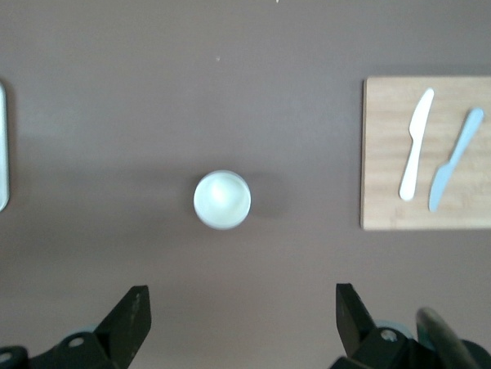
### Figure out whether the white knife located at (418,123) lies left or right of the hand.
Right.

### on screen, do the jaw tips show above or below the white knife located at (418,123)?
Below.

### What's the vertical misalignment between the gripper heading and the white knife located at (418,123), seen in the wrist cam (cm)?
10.0 centimetres up.

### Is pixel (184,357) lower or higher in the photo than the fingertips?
Lower.

